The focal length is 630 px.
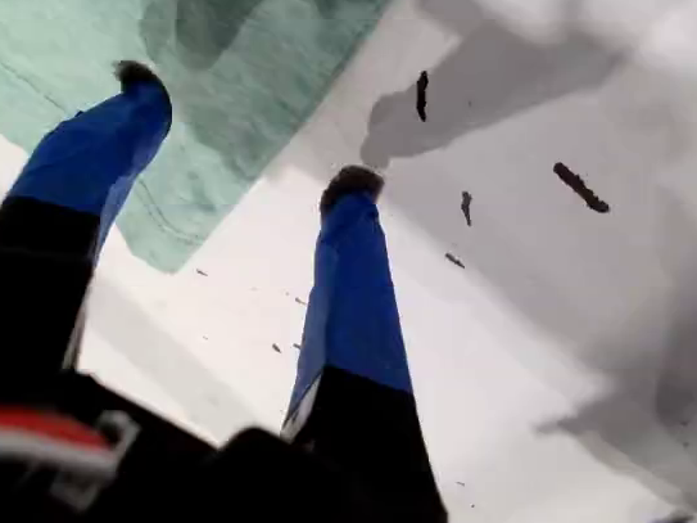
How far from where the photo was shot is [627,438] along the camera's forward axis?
214mm

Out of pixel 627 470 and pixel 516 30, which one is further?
pixel 627 470

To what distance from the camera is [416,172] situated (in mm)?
173

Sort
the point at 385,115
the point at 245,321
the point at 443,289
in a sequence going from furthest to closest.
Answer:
the point at 245,321 → the point at 443,289 → the point at 385,115

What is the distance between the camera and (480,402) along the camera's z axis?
228 millimetres

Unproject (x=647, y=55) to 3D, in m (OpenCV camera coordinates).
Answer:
(0.064, -0.044, 0.137)

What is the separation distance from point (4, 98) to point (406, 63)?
14.5cm

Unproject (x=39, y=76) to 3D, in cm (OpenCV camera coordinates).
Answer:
(-10.0, -6.0, 20.1)

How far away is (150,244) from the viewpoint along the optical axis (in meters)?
0.239

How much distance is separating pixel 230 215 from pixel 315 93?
6.2cm

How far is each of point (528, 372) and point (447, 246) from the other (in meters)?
0.055

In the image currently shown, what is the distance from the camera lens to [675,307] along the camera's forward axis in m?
0.175

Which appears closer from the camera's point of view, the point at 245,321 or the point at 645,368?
the point at 645,368

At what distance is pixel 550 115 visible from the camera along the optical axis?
0.151m

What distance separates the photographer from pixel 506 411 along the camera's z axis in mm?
227

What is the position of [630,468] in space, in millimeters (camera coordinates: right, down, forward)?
(96, 71, 223)

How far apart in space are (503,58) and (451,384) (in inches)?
4.80

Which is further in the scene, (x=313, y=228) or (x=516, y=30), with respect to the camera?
(x=313, y=228)

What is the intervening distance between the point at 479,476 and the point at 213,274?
0.439ft

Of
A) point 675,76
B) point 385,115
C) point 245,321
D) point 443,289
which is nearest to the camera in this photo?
point 675,76

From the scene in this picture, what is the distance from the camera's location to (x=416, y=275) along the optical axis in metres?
0.198

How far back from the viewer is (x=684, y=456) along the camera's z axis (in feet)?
0.687
